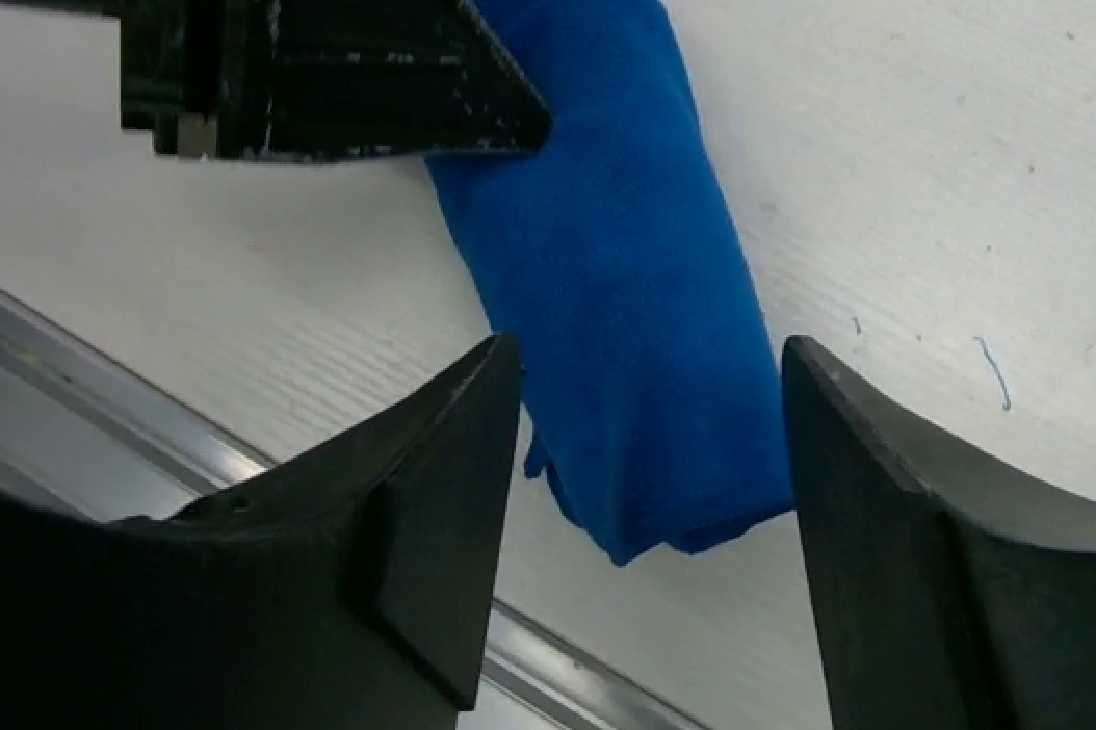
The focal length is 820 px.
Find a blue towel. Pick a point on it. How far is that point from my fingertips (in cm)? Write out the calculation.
Where the fingertips would meet: at (649, 357), depth ~ 14.9 cm
Blue towel: at (602, 250), depth ~ 20.5 cm
Ahead = object depth - fingertip depth = 20.5 - 14.9 = 5.6 cm
Right of the fingertips ~ -1.2 cm
Down from the fingertips ~ -2.0 cm
Distance = sqrt(ahead**2 + right**2 + down**2) = sqrt(5.6**2 + (-1.2)**2 + (-2.0)**2) = 6.1 cm
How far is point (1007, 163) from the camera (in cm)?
26.3
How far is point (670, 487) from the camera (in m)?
0.19
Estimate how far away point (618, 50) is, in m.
0.22
